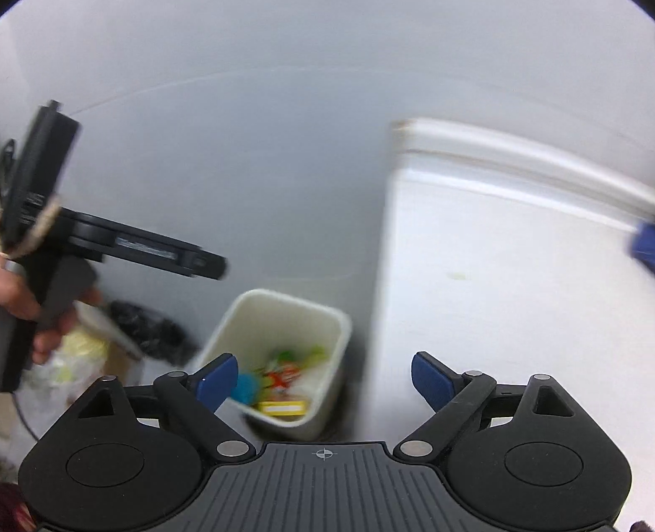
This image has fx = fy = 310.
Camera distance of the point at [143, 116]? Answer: 345 millimetres
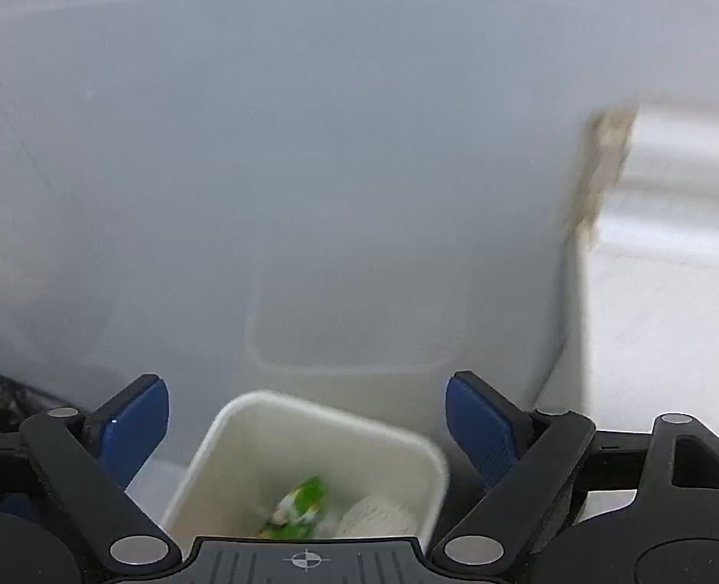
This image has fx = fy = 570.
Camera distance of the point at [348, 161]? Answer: 258 millimetres
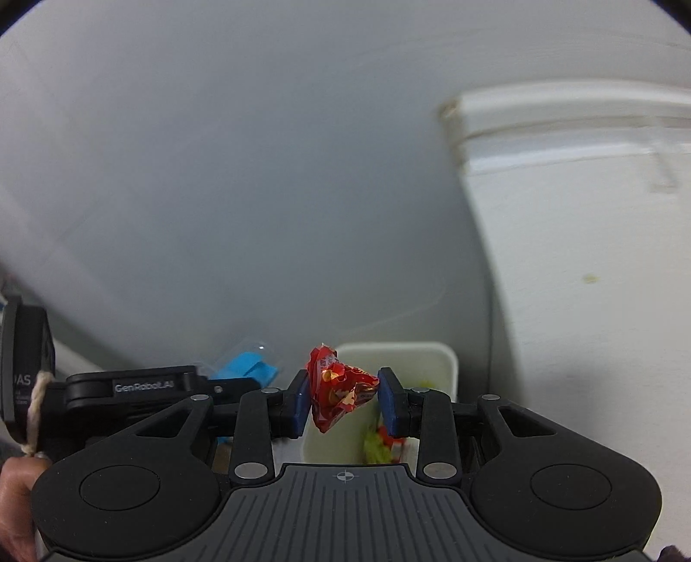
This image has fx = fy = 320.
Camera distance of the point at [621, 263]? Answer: 152 millimetres
